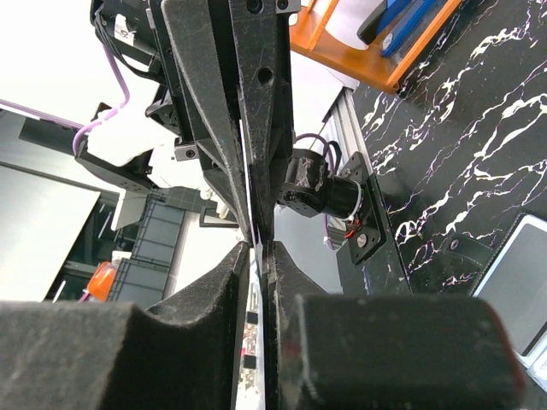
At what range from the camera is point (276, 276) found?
102 millimetres

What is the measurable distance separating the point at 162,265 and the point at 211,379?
113.19 inches

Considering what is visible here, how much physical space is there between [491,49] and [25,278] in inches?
141.50

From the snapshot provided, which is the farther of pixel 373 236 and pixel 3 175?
pixel 3 175

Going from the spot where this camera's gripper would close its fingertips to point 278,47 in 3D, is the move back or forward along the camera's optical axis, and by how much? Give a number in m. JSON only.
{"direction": "forward", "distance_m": 0.021}

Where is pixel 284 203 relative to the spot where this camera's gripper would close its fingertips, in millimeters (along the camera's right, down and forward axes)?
(22, -23, 331)

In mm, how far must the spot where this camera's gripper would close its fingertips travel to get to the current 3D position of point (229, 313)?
68

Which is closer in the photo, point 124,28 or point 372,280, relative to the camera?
point 124,28

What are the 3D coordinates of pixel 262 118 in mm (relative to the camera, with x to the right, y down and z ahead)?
(-5, -44, 163)

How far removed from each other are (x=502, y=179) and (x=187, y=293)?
1.044 feet

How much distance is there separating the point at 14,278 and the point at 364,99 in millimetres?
3411

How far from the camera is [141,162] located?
1.631 ft

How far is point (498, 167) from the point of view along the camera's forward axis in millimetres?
309

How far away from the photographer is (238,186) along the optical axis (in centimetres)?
15.8

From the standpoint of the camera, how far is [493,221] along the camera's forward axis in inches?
11.74

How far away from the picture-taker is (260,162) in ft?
0.52

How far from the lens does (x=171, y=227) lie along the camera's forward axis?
279.0 cm

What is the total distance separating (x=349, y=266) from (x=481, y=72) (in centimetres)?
29.8

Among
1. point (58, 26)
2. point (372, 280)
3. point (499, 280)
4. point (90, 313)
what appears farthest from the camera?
point (58, 26)

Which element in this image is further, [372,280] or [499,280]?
[372,280]

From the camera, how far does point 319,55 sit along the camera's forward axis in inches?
18.36

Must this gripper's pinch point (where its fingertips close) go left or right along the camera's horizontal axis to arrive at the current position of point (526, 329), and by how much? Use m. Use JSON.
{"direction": "right", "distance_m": 0.190}

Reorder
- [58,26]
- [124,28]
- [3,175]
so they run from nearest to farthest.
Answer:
[124,28]
[58,26]
[3,175]

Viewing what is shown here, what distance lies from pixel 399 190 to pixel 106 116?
39.1cm

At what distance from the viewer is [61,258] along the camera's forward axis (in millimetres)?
3022

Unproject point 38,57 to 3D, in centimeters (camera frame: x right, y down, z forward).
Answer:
(-56.2, -36.0, 79.3)

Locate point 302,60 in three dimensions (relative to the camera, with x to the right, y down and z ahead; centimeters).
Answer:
(5.8, -29.7, 67.3)
